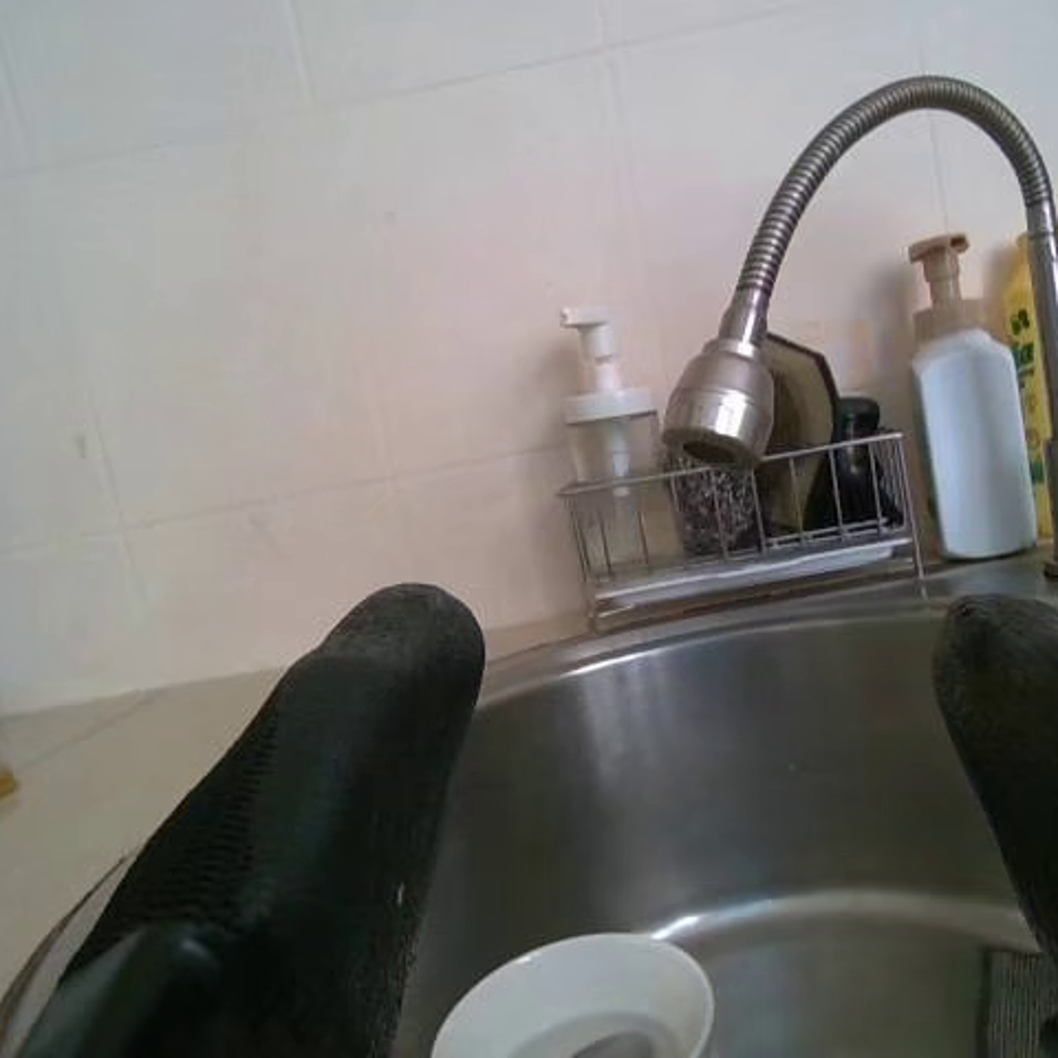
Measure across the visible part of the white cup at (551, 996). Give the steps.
Physical span ≈ 11.0 cm
Edges: (463, 996), (713, 996)
Span in the image = 713 − 463 = 250 px
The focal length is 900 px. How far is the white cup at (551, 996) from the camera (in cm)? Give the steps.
Depth = focal length × physical span ÷ span in the image = 900 × 11.0 ÷ 250 = 39.6 cm
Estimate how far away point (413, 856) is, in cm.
8.0
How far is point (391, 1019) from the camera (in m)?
0.07
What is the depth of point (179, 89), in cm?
55.7
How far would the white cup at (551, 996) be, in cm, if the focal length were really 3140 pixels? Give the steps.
Depth = focal length × physical span ÷ span in the image = 3140 × 11.0 ÷ 250 = 138.2 cm
